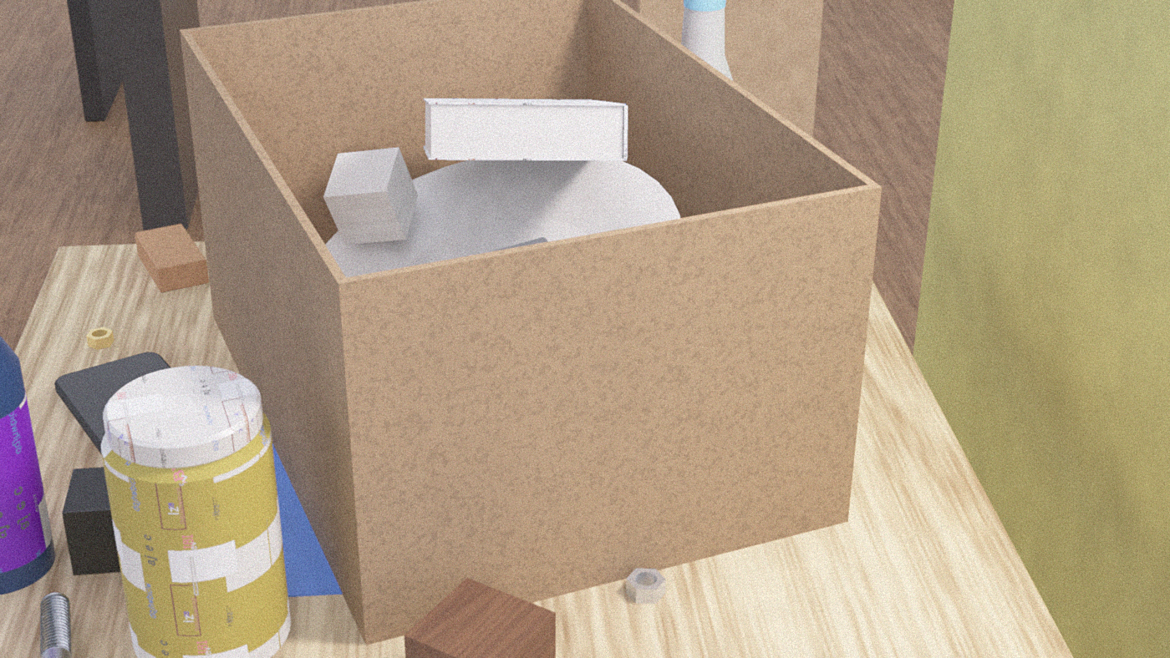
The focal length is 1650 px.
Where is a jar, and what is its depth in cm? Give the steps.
Pixel: (196, 515)
Edge pixels: (113, 523), (278, 506)
Size in pixels = √((278 - 113)² + (523 - 506)²) = 166 px
Real size ≈ 8.1 cm
Distance = focal length · real size / size in pixels = 1650 · 8.1 / 166 = 80.5 cm
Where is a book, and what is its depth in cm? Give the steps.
Pixel: (525, 129)
Edge pixels: (425, 129), (627, 129)
Size in pixels = 627 - 425 = 202 px
Real size ≈ 11.9 cm
Distance = focal length · real size / size in pixels = 1650 · 11.9 / 202 = 97.2 cm
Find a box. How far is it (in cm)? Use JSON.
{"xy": [171, 258], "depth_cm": 125.2}
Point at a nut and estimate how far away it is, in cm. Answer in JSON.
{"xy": [645, 585], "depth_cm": 92.2}
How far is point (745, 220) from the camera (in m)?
0.862
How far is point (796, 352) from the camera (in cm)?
91.7
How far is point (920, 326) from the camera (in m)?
1.427
